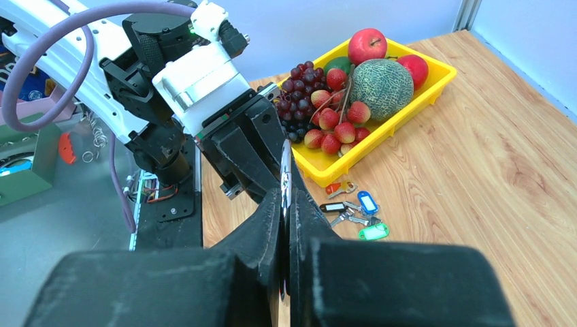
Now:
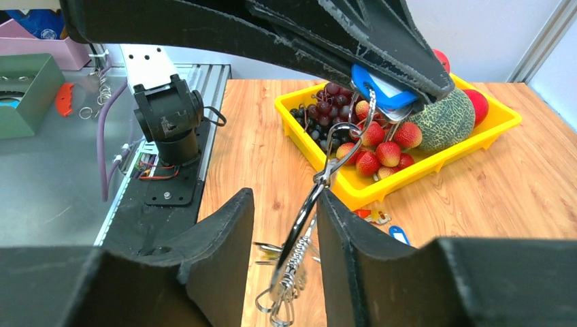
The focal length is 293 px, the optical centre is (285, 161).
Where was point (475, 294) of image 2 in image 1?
on the gripper
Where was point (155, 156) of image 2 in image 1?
[155, 180]
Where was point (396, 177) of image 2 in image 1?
[354, 150]
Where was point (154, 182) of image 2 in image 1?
[160, 202]
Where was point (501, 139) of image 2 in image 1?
[447, 91]
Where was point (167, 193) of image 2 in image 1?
[173, 209]
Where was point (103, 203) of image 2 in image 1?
[126, 229]
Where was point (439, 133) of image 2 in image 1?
[383, 105]
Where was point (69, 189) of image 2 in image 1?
[95, 225]
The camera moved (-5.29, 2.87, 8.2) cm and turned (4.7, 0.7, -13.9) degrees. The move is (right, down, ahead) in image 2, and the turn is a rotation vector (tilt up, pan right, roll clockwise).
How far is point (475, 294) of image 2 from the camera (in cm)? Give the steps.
Same point in image 1: it moves with the camera, so can't triangulate
Depth by eye: about 3.1 cm
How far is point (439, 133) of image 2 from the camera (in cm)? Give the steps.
Same point in image 1: (383, 105)
Lens distortion: small
Corrected for the turn = (383, 105) rotated by (-4.7, -0.7, 13.9) degrees = (386, 154)
Parallax in x = 386 - 439 = -53 px
Pixels from centre = 386 - 285 = 101 px
Depth = (focal length * move right - pixels from centre * move ahead) / parallax = (293 * (-5.29) - 101 * 8.2) / (-53) = (-1549.97 - 828.2) / (-53) = -2378.17 / (-53) = 44.9 cm
